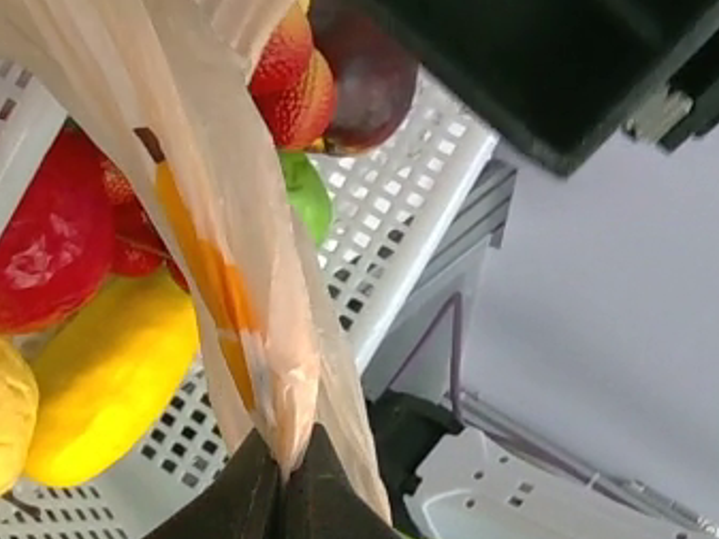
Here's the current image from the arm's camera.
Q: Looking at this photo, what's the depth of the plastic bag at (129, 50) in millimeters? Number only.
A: 110
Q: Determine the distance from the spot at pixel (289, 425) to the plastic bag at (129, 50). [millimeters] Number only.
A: 55
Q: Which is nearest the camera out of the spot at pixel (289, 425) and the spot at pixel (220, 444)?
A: spot at pixel (289, 425)
